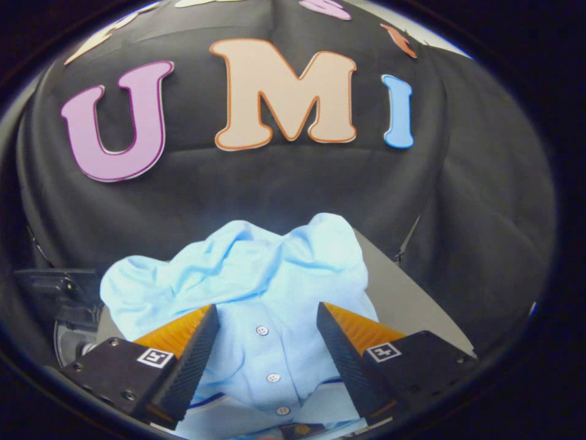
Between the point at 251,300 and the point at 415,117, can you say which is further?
the point at 415,117

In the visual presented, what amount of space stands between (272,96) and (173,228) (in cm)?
43.9

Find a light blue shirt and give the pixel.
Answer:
(247, 275)

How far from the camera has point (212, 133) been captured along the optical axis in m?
0.360

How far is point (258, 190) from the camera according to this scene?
47.7 cm

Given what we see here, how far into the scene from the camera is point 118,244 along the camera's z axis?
15.90 inches

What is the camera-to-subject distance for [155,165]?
0.353 metres

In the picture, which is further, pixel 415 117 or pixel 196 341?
pixel 415 117

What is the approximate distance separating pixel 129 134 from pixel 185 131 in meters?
0.137

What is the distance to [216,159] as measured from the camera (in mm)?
397

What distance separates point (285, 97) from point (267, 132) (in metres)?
0.106

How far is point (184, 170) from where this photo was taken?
1.265ft

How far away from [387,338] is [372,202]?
0.620m

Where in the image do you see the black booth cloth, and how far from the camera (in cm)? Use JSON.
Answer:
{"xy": [265, 189], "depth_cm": 48.2}

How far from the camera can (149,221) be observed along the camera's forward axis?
415mm

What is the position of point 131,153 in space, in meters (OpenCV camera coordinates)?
(-0.344, -0.174, 0.307)

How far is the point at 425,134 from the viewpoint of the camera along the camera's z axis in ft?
1.880

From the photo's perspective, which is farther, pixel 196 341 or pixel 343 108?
pixel 343 108

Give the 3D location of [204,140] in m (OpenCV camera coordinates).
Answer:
(-0.181, -0.197, 0.362)
